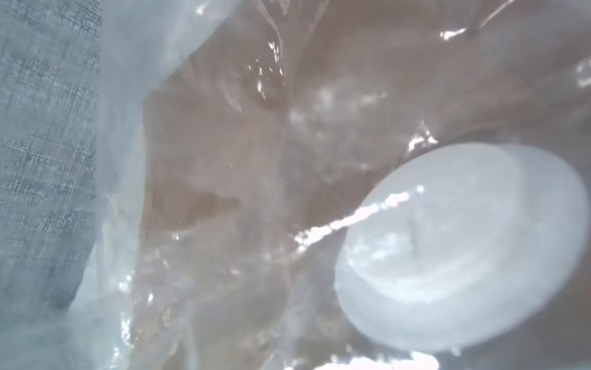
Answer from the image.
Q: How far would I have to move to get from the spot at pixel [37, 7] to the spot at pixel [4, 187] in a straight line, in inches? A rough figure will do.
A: 8 inches.
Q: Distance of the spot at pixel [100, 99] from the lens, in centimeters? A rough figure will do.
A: 48 centimeters.
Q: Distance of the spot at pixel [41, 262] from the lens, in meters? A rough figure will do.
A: 0.49 meters.
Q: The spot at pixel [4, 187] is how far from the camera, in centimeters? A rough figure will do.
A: 44 centimeters.
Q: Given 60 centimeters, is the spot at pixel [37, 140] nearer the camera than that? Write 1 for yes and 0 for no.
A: 1
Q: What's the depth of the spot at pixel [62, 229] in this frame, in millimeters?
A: 493 millimeters.
